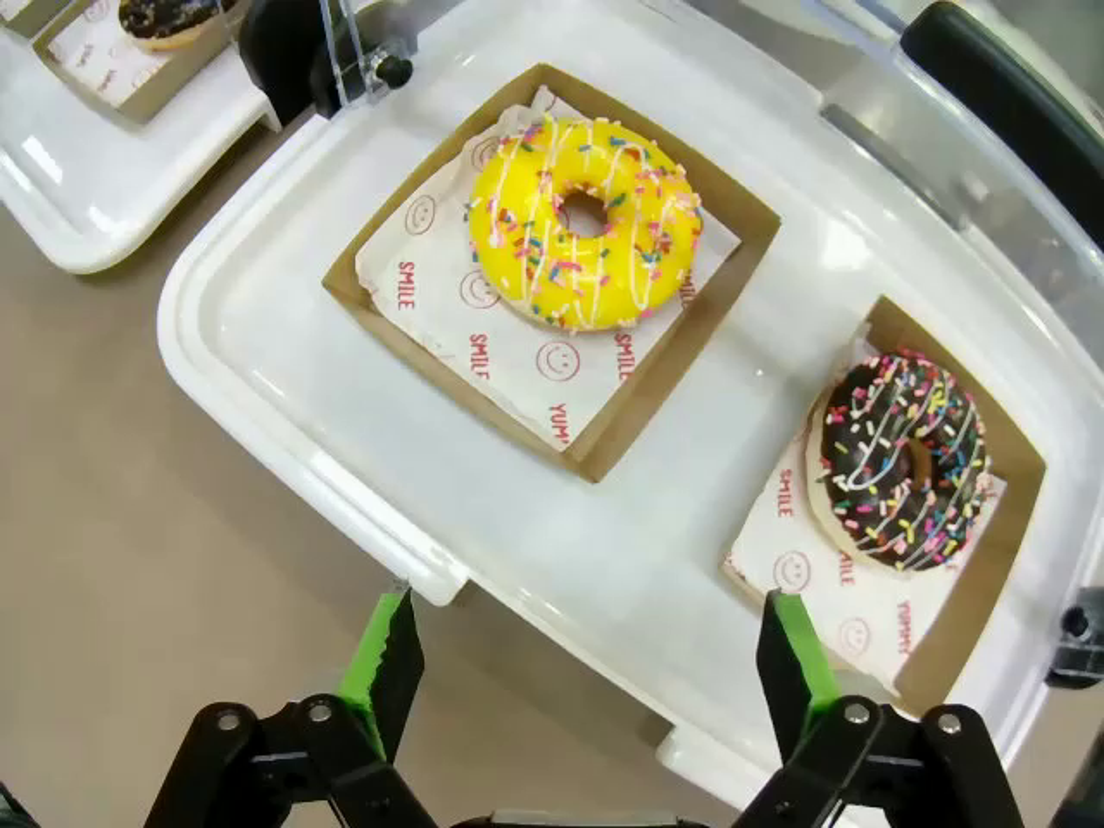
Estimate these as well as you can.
(1) What's the actual width across the yellow donut near (573, 283)?
Solution: 9.1 centimetres.
(2) how far away is the yellow donut near (573, 283) from the camera in this shot
Solution: 22.9 centimetres.
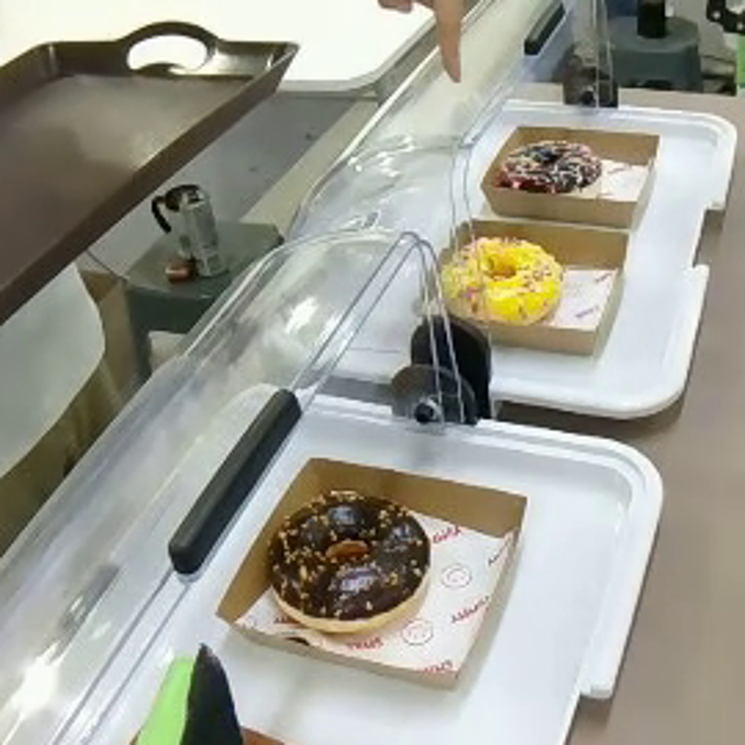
(3) What's the actual width across the chocolate donut near (351, 553)?
Solution: 9.0 centimetres.
(4) how far away is the brown card box near (487, 511) from the camera in this shot
Solution: 58.8 centimetres.
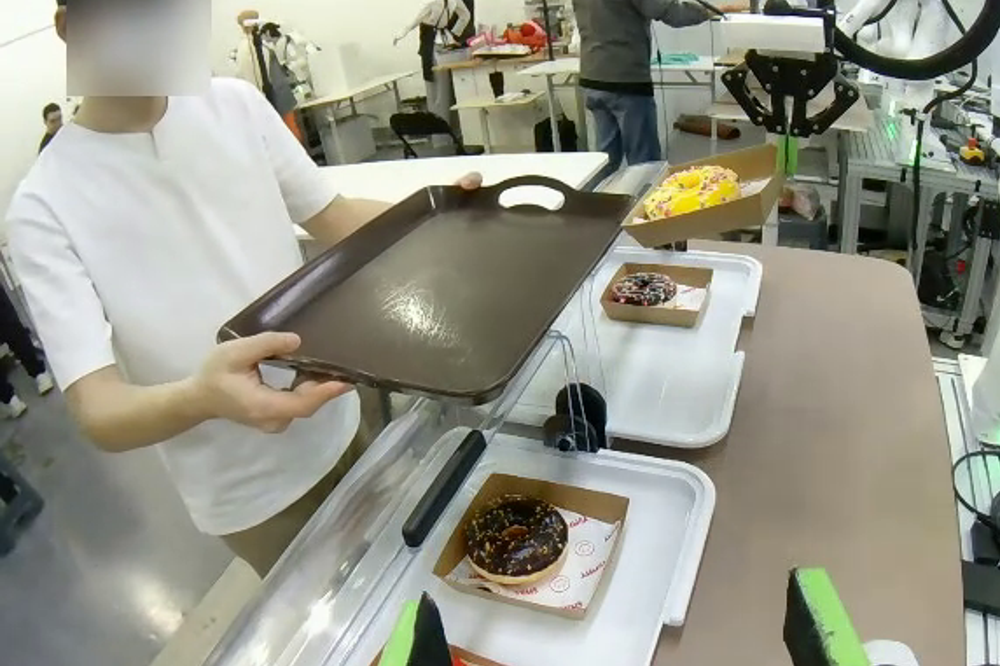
(5) how far away is the chocolate donut near (518, 535) from the camera in this shot
Solution: 55.5 centimetres.
